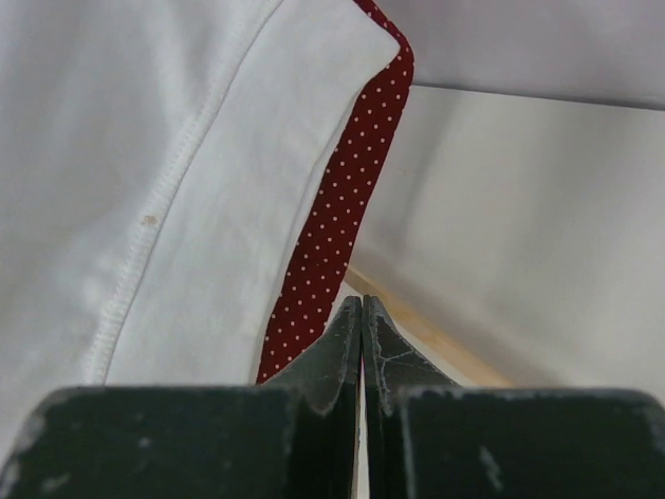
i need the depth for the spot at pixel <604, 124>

35.6 centimetres

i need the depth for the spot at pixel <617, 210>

33.6 centimetres

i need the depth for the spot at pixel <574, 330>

33.4 centimetres

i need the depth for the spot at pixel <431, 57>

41.6 centimetres

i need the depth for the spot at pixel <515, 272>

37.1 centimetres

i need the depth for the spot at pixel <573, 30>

30.0 centimetres

